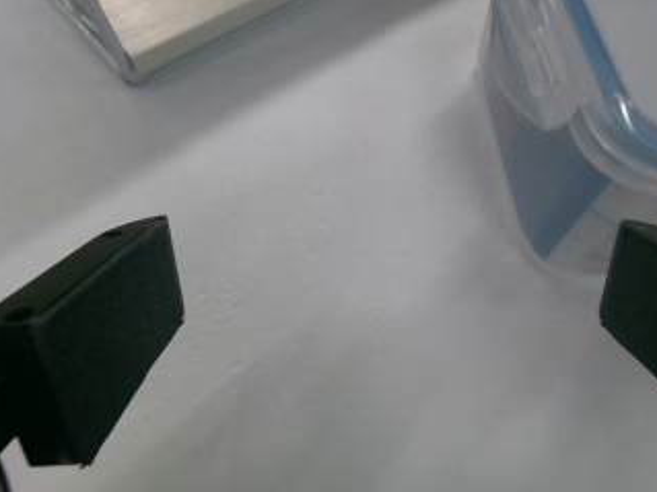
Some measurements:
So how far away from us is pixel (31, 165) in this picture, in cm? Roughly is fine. 18 centimetres
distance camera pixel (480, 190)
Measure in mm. 157 millimetres
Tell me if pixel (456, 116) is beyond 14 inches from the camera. Nope
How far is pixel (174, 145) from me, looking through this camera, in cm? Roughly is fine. 18 centimetres
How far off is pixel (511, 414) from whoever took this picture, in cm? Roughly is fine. 12 centimetres
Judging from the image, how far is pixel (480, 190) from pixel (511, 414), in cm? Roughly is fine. 8 centimetres
